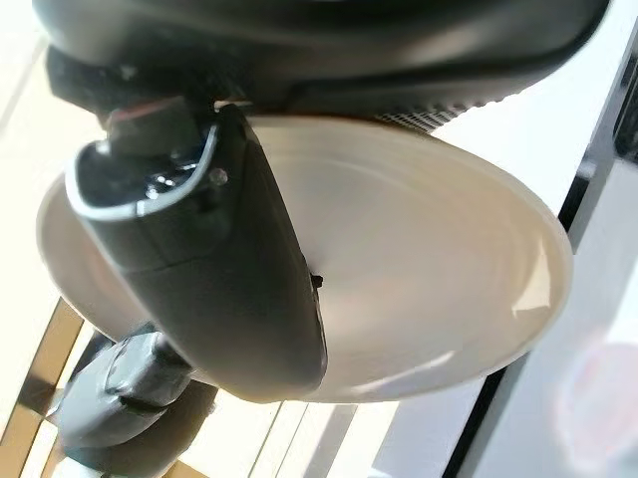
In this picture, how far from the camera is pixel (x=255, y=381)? Along the camera's viewing axis, pixel (x=255, y=381) is 8.4 centimeters out.
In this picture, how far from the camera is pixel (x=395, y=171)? Along the camera's viewing axis, pixel (x=395, y=171) is 9.5 centimeters out.
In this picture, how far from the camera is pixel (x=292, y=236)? Along the camera's viewing axis, pixel (x=292, y=236) is 7.3 centimeters out.
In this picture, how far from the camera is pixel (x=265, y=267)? Along the camera's viewing axis, pixel (x=265, y=267) is 6.4 centimeters out.
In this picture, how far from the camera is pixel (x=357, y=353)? Along the camera's viewing axis, pixel (x=357, y=353) is 18.6 centimeters out.
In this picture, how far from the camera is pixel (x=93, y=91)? Along the camera's viewing axis, pixel (x=93, y=91) is 5.1 centimeters out.
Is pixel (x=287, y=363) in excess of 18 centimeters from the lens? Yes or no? No.
